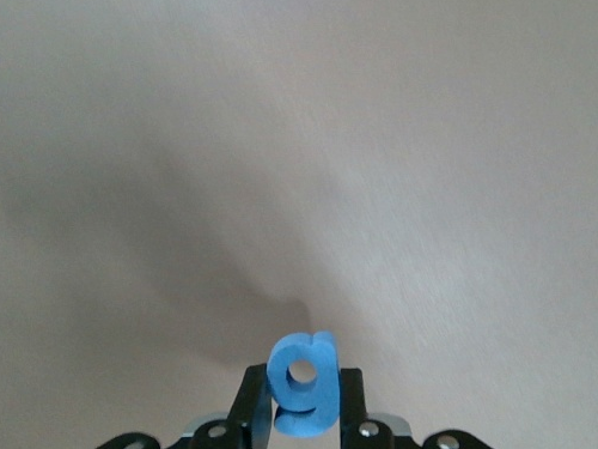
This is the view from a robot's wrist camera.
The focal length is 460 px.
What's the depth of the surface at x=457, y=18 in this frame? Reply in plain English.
I'd say 0.185 meters.
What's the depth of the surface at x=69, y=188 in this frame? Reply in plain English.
I'd say 0.185 meters.
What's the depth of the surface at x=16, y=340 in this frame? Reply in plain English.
I'd say 0.187 meters.
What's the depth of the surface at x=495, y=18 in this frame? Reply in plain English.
I'd say 0.185 meters.
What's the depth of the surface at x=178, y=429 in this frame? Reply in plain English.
I'd say 0.190 meters.
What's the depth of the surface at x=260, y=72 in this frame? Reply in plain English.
I'd say 0.185 meters.
